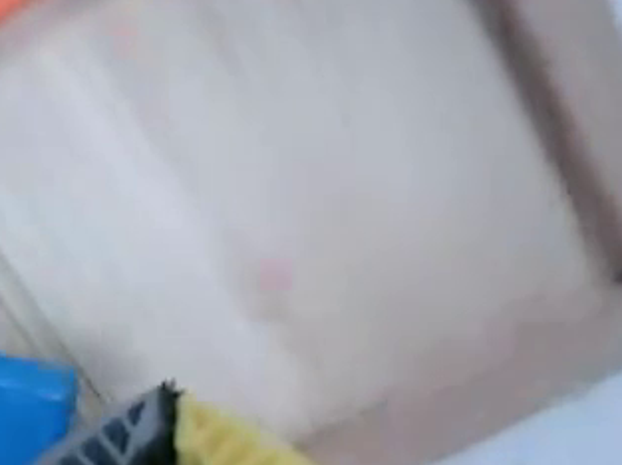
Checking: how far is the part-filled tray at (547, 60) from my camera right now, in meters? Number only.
0.121

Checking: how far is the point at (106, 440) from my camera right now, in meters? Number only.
0.111

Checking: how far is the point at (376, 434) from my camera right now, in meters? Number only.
0.139

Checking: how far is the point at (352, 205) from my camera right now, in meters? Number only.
0.131

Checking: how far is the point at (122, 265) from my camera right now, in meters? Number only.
0.132

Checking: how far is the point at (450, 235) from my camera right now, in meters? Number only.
0.133

